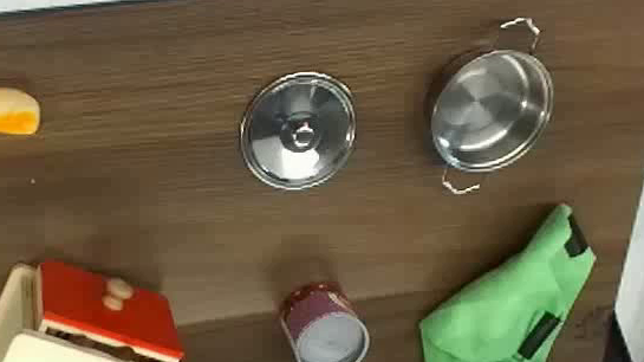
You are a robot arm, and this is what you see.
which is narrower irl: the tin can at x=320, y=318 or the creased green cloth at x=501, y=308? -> tin can
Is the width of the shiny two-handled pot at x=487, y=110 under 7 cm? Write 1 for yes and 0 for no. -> 0
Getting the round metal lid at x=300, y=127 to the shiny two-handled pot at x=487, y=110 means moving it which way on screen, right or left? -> right
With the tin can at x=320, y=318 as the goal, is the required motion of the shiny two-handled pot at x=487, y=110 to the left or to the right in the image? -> left
